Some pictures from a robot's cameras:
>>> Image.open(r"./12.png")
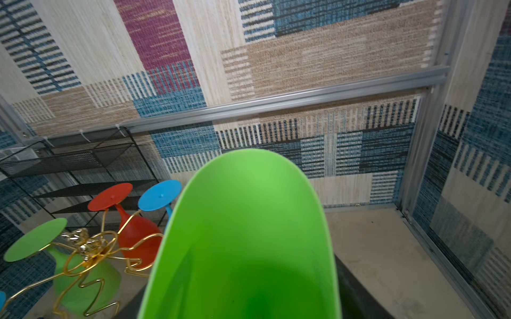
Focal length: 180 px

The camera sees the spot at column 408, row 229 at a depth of 20 inches.
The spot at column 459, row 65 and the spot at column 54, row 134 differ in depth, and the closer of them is the spot at column 459, row 65.
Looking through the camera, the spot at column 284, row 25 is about 16 inches away.
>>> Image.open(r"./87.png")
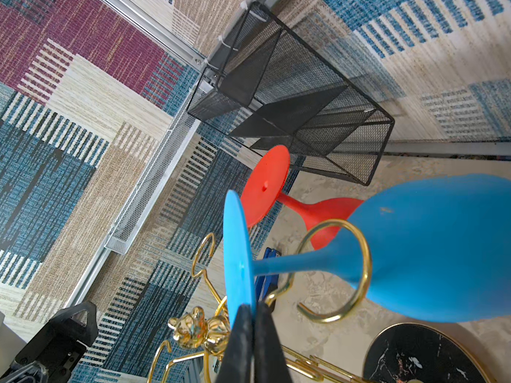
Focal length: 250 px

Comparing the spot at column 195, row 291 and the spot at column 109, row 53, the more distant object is the spot at column 195, row 291.
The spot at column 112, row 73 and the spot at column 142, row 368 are 31 inches apart.
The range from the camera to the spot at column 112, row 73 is 24 inches.
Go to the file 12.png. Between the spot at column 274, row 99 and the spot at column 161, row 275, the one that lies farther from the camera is the spot at column 274, row 99.
